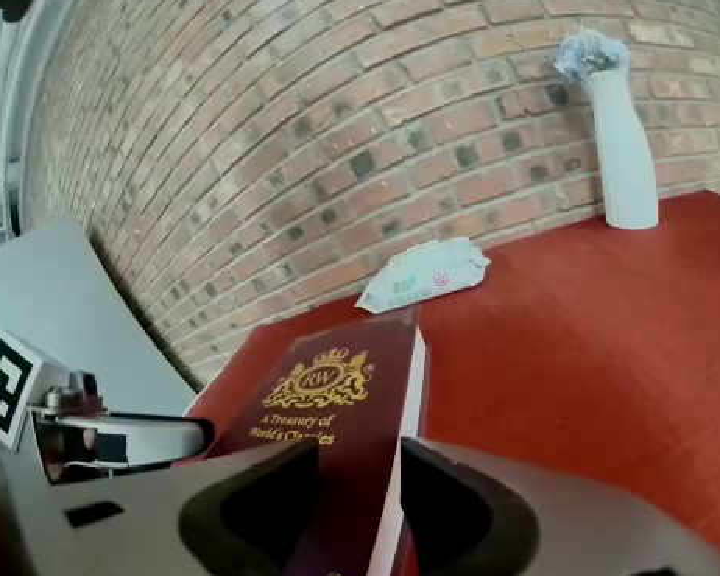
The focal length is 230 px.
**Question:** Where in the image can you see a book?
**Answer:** 324,385

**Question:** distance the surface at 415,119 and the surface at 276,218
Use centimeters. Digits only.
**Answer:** 33.3

